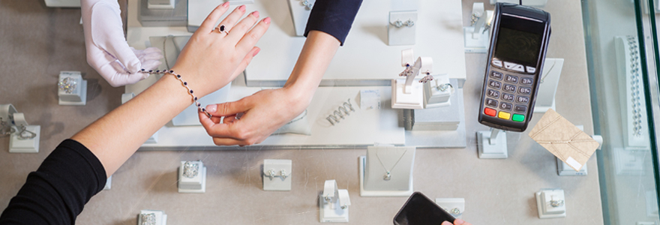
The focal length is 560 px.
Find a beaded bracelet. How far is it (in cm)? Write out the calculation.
Location: (182, 83)
Opposite edges: (142, 69), (210, 114)
Apparent size = √((210 - 142)² + (114 - 69)²) = 82 px
Real size ≈ 11.4 cm
Depth = focal length · real size / apparent size = 560 · 11.4 / 82 = 77.9 cm
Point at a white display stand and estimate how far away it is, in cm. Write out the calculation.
Location: (409, 84)
Opposite edges: (403, 108), (412, 49)
Apparent size = √((412 - 403)² + (108 - 49)²) = 60 px
Real size ≈ 9.3 cm
Depth = focal length · real size / apparent size = 560 · 9.3 / 60 = 86.8 cm
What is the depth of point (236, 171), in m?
0.917
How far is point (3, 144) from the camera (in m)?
0.939
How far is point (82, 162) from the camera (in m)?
0.687
